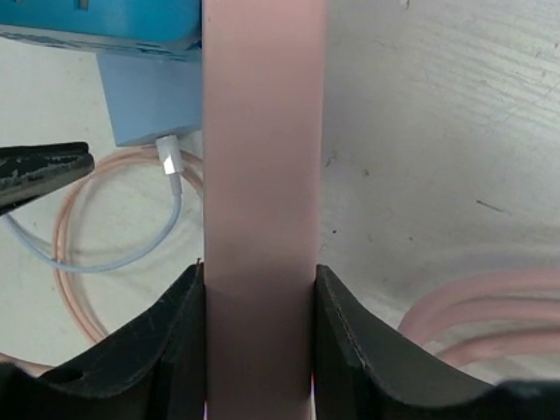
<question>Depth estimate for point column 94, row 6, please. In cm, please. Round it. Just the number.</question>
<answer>10</answer>
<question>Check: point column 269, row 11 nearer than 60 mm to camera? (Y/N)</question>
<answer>N</answer>
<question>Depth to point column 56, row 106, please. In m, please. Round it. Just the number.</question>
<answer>0.27</answer>
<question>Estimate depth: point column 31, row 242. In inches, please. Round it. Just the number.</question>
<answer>11</answer>
